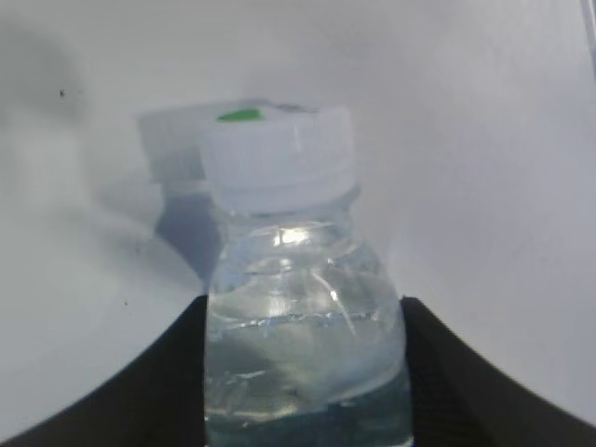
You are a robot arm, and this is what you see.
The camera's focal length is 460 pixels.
How far is pixel column 440, row 191 from where the picture was taken?
Options: 4 cm | 7 cm | 2 cm | 13 cm

13 cm

depth of pixel column 85, row 326
Options: 14 cm | 8 cm | 42 cm | 24 cm

14 cm

Pixel column 388, row 196 — depth?
Options: 24 cm | 13 cm | 4 cm | 7 cm

13 cm

What's the depth to pixel column 96, row 197?
Options: 30 cm | 13 cm | 20 cm

13 cm

